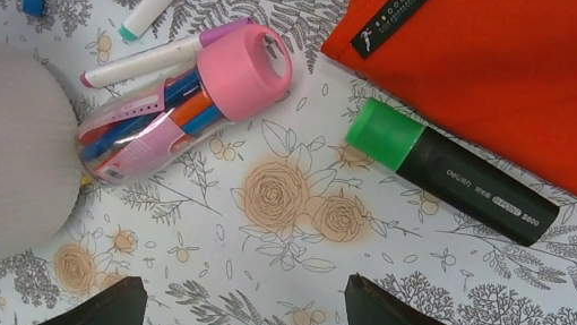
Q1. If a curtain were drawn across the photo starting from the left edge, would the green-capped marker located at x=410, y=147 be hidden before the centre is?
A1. no

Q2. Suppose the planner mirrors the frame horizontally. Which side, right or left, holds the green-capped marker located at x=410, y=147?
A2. left

